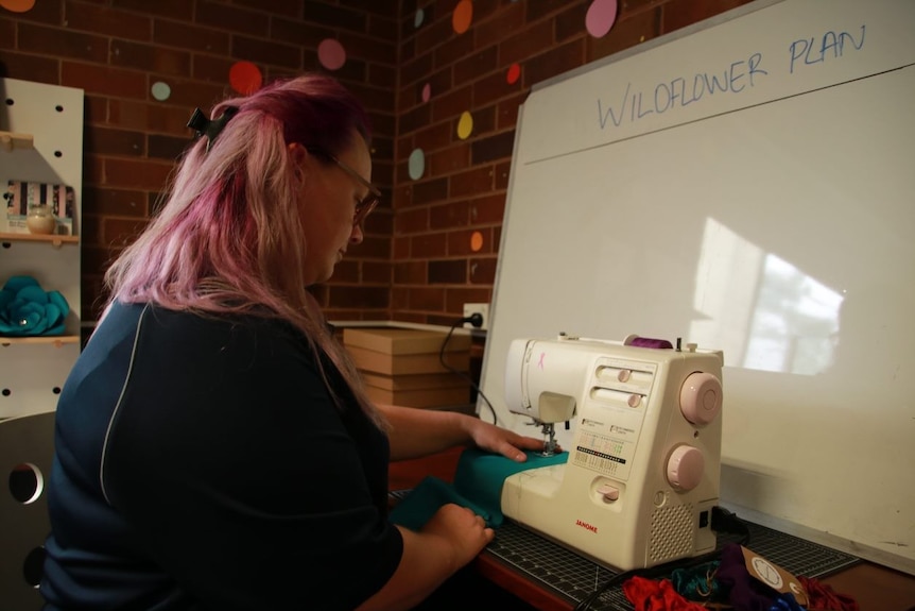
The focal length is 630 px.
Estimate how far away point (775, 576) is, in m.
0.84
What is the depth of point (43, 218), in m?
1.95
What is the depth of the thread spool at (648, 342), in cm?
108.7
